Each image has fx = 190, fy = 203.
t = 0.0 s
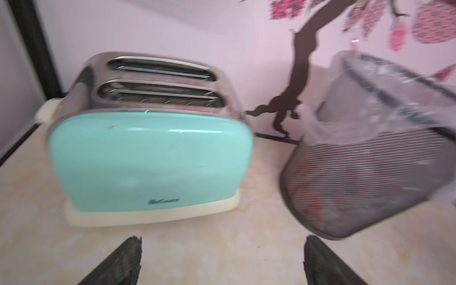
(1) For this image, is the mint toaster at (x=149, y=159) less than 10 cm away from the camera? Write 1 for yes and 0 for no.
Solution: 0
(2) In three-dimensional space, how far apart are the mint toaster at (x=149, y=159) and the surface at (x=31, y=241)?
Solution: approx 21 cm
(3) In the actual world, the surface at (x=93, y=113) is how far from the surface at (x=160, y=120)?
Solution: About 6 cm.
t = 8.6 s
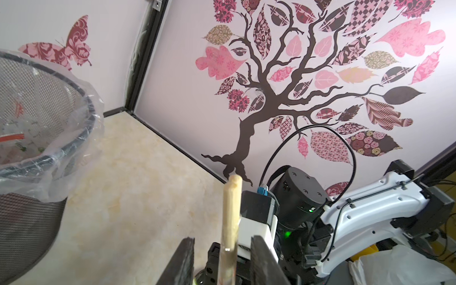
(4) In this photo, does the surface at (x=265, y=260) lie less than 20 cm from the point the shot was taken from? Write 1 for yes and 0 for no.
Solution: 1
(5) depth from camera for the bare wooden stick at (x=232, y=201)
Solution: Around 9 cm.
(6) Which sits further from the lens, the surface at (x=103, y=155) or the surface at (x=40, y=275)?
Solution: The surface at (x=103, y=155) is more distant.
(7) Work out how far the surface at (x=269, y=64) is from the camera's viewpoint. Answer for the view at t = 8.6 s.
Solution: 65 cm or so.
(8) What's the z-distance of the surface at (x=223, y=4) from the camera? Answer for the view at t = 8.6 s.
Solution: About 62 cm from the camera.
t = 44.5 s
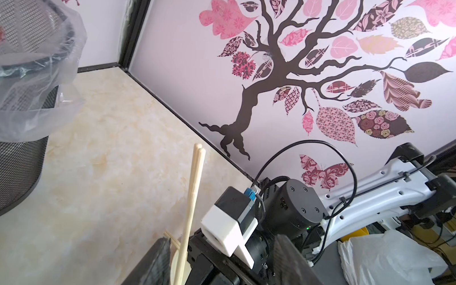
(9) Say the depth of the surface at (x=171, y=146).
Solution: Its depth is about 60 cm.
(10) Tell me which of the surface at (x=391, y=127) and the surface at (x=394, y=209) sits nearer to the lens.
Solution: The closer one is the surface at (x=394, y=209).
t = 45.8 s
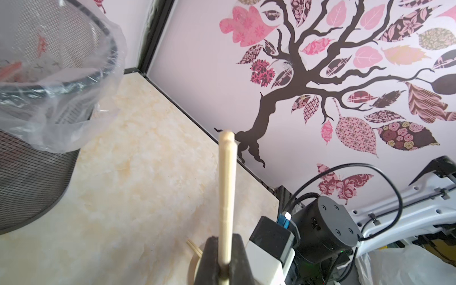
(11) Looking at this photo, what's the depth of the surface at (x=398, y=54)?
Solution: The camera is 53 cm from the surface at (x=398, y=54).
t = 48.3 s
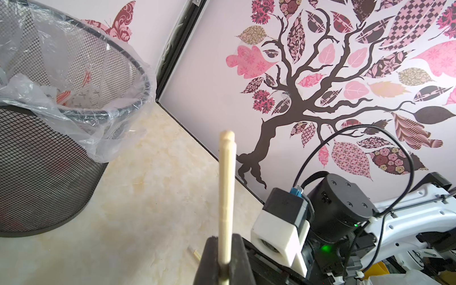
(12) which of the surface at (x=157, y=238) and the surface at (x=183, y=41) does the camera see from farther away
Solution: Farther: the surface at (x=183, y=41)
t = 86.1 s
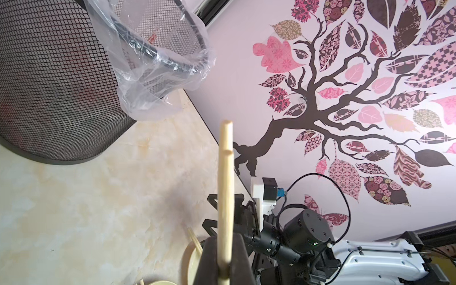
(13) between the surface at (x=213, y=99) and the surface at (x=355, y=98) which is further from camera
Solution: The surface at (x=213, y=99) is further.
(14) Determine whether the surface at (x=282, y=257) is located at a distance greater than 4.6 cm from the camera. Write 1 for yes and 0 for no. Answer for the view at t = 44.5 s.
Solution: 1
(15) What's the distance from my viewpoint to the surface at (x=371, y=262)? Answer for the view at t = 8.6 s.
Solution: Its depth is about 71 cm.
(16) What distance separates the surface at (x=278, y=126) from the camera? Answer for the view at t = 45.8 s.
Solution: Roughly 71 cm from the viewpoint.
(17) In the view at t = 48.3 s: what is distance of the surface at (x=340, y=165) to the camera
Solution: 70 cm, roughly.
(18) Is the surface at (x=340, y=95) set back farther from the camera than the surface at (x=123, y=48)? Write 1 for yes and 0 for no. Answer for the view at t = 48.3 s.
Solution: 1
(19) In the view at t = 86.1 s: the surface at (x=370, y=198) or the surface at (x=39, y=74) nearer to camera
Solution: The surface at (x=39, y=74), it seems.
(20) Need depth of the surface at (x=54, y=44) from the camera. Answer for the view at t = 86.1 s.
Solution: The depth is 16 cm.
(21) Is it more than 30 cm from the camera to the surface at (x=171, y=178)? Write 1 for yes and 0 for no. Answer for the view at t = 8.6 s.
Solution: 1
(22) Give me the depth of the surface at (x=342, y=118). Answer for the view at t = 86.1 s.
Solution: It's roughly 67 cm from the lens.
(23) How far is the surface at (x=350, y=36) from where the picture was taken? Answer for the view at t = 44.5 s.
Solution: Close to 54 cm.
